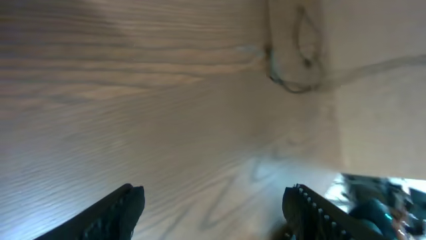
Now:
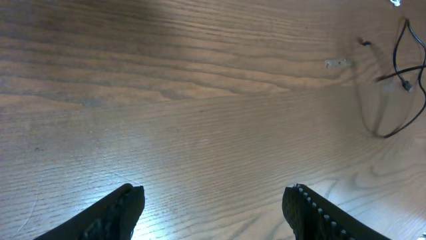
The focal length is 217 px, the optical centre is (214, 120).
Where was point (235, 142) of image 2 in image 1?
[153, 138]
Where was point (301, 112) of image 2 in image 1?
[219, 98]
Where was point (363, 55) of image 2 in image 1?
[269, 40]
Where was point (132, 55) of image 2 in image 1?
[1, 59]
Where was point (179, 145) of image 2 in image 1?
[87, 152]
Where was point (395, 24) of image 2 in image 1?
[293, 10]
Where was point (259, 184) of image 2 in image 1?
[186, 174]
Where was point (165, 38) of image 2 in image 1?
[46, 36]
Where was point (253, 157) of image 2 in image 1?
[175, 150]
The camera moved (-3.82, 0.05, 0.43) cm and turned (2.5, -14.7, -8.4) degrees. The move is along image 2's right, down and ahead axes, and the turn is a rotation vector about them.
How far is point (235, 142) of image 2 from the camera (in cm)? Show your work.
Same point in image 1: (153, 138)
Lens distortion: small
Without the rotation = (153, 138) rotated by (-2.5, 14.7, 8.4) degrees = (207, 142)
Shift in x = 207 - 235 = -28 px
Pixels from centre = 207 - 214 = -7 px
Depth = (focal length × move right - pixels from centre × move ahead) / shift = (217 × (-3.82) - (-7) × 0.43) / (-28) = (-828.94 - (-3.01)) / (-28) = -825.93 / (-28) = 29.5 cm
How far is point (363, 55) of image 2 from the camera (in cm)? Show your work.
Same point in image 1: (269, 40)
Lens distortion: small
Without the rotation = (269, 40) rotated by (-2.5, 14.7, 8.4) degrees = (344, 56)
Shift in x = 344 - 363 = -19 px
Pixels from centre = 344 - 214 = 130 px
Depth = (focal length × move right - pixels from centre × move ahead) / shift = (217 × (-3.82) - 130 × 0.43) / (-19) = (-828.94 - 55.9) / (-19) = -884.84 / (-19) = 46.6 cm
